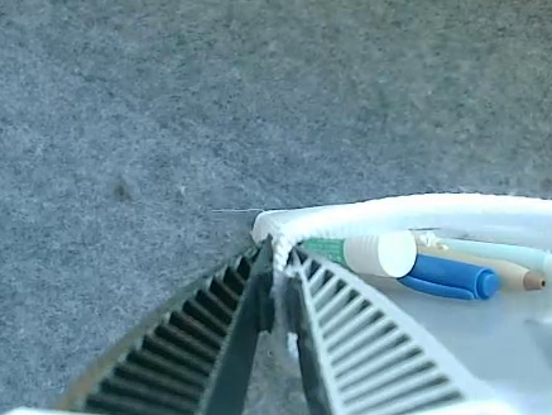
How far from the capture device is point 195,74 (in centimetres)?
33.2

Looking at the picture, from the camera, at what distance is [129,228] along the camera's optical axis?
0.997 feet

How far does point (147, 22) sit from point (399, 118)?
0.161 meters

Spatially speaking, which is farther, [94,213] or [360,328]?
[94,213]

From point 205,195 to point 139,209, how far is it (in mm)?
35

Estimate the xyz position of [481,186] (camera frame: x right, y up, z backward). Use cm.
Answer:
(11.7, 1.2, -32.0)

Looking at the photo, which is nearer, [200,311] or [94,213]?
[200,311]

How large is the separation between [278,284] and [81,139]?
0.220m

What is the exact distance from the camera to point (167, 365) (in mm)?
97

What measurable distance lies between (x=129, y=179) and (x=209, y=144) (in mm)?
47

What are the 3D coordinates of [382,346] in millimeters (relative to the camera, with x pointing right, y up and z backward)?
(19, -24, -101)

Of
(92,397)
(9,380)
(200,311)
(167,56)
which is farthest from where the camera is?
(167,56)

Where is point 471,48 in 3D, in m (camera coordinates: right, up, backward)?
(0.121, 0.098, -0.345)

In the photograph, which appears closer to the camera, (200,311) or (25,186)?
(200,311)

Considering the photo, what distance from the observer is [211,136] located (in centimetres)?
32.1

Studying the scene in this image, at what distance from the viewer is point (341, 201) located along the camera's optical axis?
0.313 meters

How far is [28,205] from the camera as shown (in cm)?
30.5

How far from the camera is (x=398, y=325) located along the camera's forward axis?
0.344ft

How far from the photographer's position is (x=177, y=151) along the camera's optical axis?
317 millimetres

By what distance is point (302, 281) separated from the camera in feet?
0.415

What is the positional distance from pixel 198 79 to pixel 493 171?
17.8 centimetres

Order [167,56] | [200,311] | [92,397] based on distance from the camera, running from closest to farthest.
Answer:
[92,397], [200,311], [167,56]

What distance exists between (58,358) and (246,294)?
19.9cm
